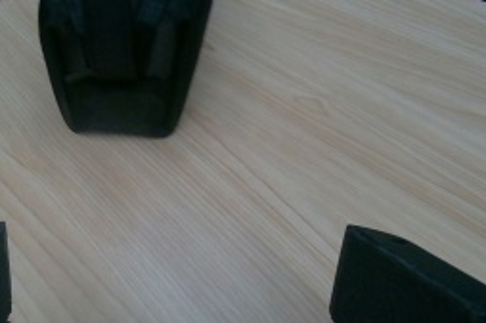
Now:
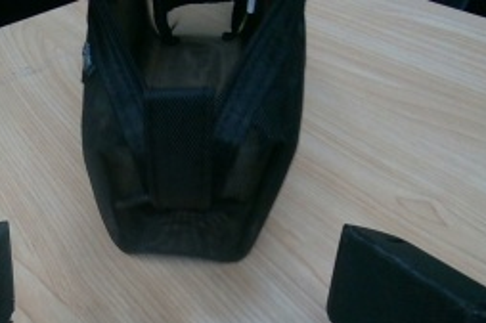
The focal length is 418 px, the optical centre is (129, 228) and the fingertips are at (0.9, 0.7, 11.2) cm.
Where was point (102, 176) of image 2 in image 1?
[53, 52]
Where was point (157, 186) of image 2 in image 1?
[95, 58]
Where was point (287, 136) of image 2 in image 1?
[194, 16]
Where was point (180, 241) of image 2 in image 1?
[118, 118]
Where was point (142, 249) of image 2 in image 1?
[88, 128]
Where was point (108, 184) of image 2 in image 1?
[58, 58]
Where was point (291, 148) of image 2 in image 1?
[199, 30]
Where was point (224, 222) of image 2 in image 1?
[152, 101]
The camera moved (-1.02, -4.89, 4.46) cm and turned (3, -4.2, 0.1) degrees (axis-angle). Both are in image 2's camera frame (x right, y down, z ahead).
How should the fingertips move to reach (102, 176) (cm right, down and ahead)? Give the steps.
Same point in image 1: (53, 52)
Lens distortion: small
Corrected for the turn = (53, 52) rotated by (-3, 4.2, -0.1) degrees = (85, 79)
Disparity in y = 79 - 176 = -97 px
Pixels from centre = 79 - 228 = -149 px
Depth = (focal length * move down - pixels from centre * move ahead) / disparity = (418 * (-4.89) - (-149) * 4.46) / (-97) = (-2044.02 - (-664.54)) / (-97) = -1379.48 / (-97) = 14.2 cm
Right of the camera = (x - centre x) * depth / focal length = (102 - 129) * 14.2 / 418 = -0.9 cm
Down from the camera = (y - centre y) * depth / focal length = (176 - 228) * 14.2 / 418 = -1.8 cm
Offset = (right, down, depth) - fingertips = (-0.9, -1.8, 14.2) - (0.9, 0.7, 11.2) = (-1.8, -2.5, 3.0) cm
Between the fingers? no
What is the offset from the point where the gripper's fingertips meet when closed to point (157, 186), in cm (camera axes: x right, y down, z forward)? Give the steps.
Same point in image 1: (95, 58)
Lens distortion: small
Corrected for the turn = (95, 58) rotated by (-3, 4.2, -0.1) degrees = (126, 84)
Disparity in y = 84 - 186 = -102 px
Pixels from centre = 84 - 228 = -144 px
Depth = (focal length * move down - pixels from centre * move ahead) / disparity = (418 * (-4.89) - (-144) * 4.46) / (-102) = (-2044.02 - (-642.24)) / (-102) = -1401.78 / (-102) = 13.7 cm
Right of the camera = (x - centre x) * depth / focal length = (157 - 129) * 13.7 / 418 = 0.9 cm
Down from the camera = (y - centre y) * depth / focal length = (186 - 228) * 13.7 / 418 = -1.4 cm
Offset = (right, down, depth) - fingertips = (0.9, -1.4, 13.7) - (0.9, 0.7, 11.2) = (0.0, -2.1, 2.5) cm
Between the fingers? no
